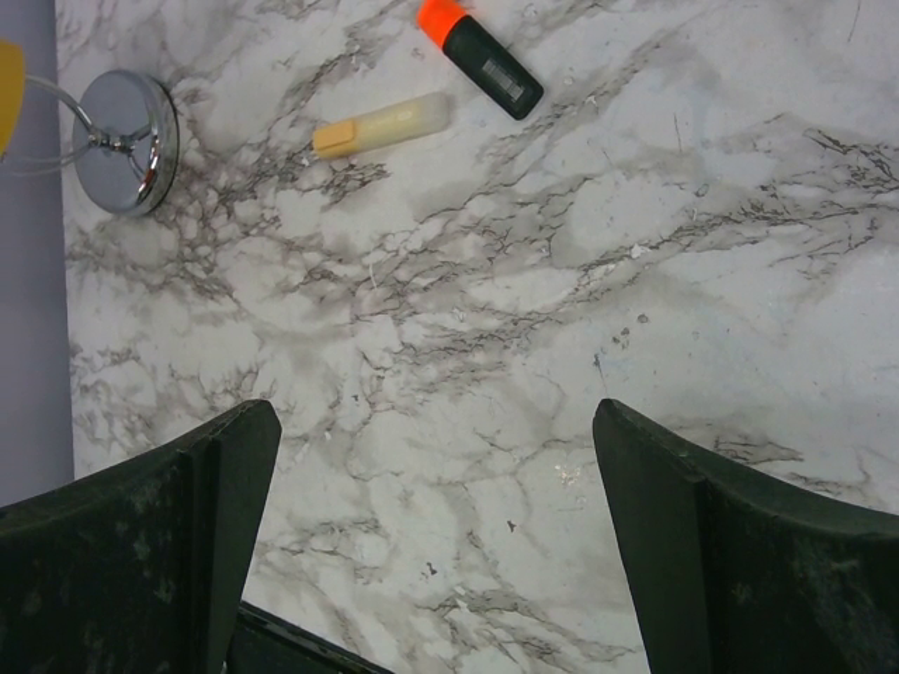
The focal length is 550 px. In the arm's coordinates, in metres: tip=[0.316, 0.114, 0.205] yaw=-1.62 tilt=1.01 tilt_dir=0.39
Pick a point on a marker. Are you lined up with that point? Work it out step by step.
Marker: pixel (457, 34)
Spot straight below the gripper: (639, 373)
Error right in the image ~ -0.100 m
Error up in the image ~ 0.211 m
Image right, in the arm's axes = (cos(yaw), sin(yaw)) = (cos(-1.62), sin(-1.62)) = (-0.049, -0.999)
Image up, in the arm's axes = (-sin(yaw), cos(yaw)) = (0.999, -0.049)
Move = error right * image right + error up * image up = -0.100 * (-0.049, -0.999) + 0.211 * (0.999, -0.049) = (0.216, 0.090) m
New position = tip + move = (0.316, 0.114) + (0.216, 0.090) = (0.532, 0.204) m
Length of the move = sqrt(0.216**2 + 0.090**2) = 0.234 m
Lined up (within 0.02 m)? 0.234 >= 0.02, so no
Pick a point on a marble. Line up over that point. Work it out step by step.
Marble: pixel (669, 245)
Spot straight below the gripper: (639, 373)
Error right in the image ~ 0.018 m
Error up in the image ~ 0.069 m
Image right, in the arm's axes = (cos(yaw), sin(yaw)) = (cos(-1.62), sin(-1.62)) = (-0.049, -0.999)
Image up, in the arm's axes = (-sin(yaw), cos(yaw)) = (0.999, -0.049)
Move = error right * image right + error up * image up = 0.018 * (-0.049, -0.999) + 0.069 * (0.999, -0.049) = (0.068, -0.021) m
New position = tip + move = (0.316, 0.114) + (0.068, -0.021) = (0.384, 0.093) m
Length of the move = sqrt(0.068**2 + (-0.021)**2) = 0.071 m
Lined up before moving (within 0.02 m)? 0.071 >= 0.02, so no
